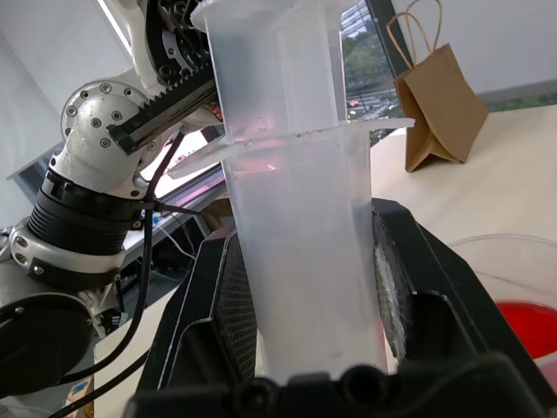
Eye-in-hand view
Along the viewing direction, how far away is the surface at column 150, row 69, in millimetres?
171 millimetres
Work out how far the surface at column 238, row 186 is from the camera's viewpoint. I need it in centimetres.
7.8 centimetres
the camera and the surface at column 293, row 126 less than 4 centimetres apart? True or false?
false
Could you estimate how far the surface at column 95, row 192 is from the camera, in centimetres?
20.2 centimetres
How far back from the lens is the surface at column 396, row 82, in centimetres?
56.2 centimetres
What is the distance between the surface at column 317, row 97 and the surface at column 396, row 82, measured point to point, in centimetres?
54.8 centimetres
